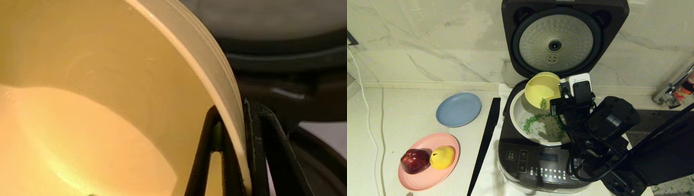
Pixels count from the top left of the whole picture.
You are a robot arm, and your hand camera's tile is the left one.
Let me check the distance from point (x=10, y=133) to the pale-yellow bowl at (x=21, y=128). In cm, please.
0.6

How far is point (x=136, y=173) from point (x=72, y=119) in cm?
4.1

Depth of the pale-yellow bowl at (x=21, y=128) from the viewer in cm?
19.1

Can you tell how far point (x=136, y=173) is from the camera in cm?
19.1

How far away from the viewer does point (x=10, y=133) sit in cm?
18.7

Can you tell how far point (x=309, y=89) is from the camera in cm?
19.6

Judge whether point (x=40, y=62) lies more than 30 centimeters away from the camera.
No.

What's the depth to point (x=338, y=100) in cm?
19.4

